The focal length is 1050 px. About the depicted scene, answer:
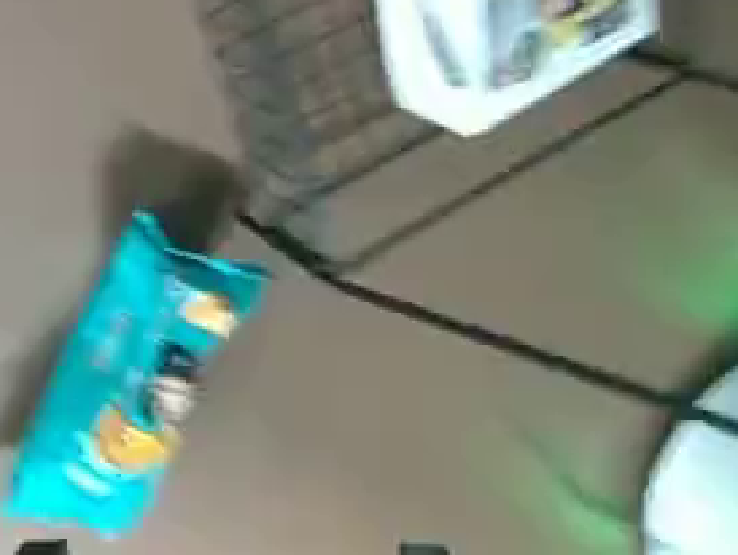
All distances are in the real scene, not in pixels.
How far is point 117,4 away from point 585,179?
0.795 ft

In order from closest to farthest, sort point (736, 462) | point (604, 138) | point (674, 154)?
point (604, 138) < point (674, 154) < point (736, 462)

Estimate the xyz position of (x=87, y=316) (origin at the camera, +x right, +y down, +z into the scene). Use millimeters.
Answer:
(-101, 14, 368)

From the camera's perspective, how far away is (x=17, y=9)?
0.315 m

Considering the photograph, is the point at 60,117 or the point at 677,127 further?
the point at 677,127

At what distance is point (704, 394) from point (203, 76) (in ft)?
1.241

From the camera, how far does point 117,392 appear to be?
35.1cm

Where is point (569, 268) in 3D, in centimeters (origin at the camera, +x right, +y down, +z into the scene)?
(9.5, -0.5, 50.6)

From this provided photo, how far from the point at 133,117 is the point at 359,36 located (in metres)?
0.091

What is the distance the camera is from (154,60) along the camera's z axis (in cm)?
34.7

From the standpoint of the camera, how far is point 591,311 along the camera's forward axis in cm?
52.8

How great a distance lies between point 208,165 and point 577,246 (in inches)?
8.01

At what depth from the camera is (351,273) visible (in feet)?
1.419

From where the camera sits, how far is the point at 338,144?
39.9cm

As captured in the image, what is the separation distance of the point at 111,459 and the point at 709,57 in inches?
13.16

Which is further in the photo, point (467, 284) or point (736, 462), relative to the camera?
point (736, 462)

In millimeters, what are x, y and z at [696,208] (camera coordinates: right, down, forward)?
(165, -36, 541)

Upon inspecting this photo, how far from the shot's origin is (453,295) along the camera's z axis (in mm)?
470

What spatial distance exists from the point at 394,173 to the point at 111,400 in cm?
14.6

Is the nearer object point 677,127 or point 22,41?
point 22,41

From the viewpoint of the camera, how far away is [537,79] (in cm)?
37.5

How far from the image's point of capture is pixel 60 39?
1.069ft

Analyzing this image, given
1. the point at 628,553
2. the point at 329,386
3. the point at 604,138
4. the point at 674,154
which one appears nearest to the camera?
the point at 329,386
